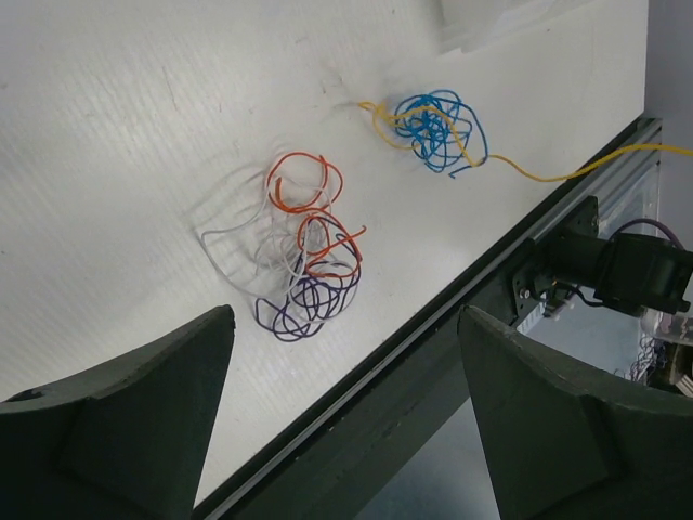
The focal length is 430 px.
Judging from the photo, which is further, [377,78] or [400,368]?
[400,368]

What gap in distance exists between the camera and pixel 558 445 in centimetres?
8.0

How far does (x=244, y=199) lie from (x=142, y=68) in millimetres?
96

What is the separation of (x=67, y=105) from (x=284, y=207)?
0.458ft

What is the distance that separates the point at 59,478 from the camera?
63 millimetres

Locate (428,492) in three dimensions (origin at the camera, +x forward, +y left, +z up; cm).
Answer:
(53.3, -10.5, -27.5)

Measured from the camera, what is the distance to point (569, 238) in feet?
1.737

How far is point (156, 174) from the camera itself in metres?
0.257

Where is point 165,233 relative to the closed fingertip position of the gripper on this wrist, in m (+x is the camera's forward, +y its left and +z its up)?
(0.120, 0.111, 0.041)

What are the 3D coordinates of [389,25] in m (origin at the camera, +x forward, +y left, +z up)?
(0.321, -0.034, 0.186)

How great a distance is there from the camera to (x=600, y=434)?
0.217 ft

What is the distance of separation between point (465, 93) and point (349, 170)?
144 mm

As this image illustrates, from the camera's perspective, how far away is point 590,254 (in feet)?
1.645

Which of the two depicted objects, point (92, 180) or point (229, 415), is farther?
point (229, 415)

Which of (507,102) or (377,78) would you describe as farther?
(507,102)

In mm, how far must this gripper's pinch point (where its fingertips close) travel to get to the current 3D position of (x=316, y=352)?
227

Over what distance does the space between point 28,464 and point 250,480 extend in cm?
34.9

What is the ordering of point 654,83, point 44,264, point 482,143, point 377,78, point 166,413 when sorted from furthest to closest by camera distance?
point 654,83 → point 482,143 → point 377,78 → point 44,264 → point 166,413

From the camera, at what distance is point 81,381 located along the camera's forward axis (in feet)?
0.277

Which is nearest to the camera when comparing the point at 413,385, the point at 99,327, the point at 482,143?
the point at 99,327

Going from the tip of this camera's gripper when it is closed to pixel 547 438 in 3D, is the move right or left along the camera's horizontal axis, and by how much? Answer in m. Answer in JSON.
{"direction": "right", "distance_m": 0.042}

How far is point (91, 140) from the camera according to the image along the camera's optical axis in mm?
232

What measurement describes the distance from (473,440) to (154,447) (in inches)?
21.72

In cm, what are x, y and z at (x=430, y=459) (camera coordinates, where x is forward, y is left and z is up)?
(51.5, -10.4, -22.7)

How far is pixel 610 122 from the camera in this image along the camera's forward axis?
0.558m

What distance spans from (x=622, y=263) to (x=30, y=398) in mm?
531

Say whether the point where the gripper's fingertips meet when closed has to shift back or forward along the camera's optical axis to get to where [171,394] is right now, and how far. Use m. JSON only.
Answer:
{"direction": "back", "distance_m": 0.051}
